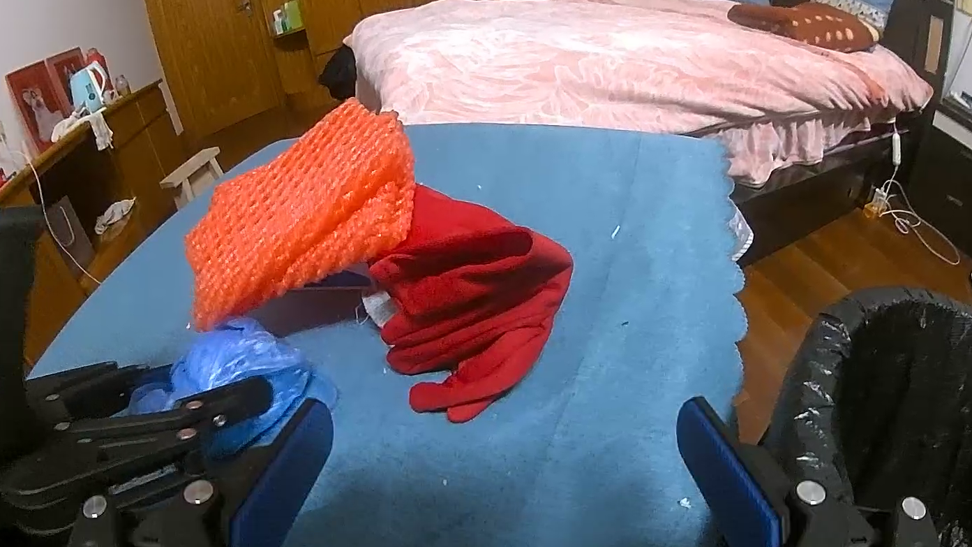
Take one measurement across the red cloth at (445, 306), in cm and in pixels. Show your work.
True size ≈ 8.5 cm
Opposite edges: (368, 268), (540, 353)
Size in the image = √((540 - 368)² + (353 - 268)²) = 192 px
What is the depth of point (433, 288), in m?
0.174
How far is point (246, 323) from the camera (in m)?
0.188
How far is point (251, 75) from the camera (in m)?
2.672
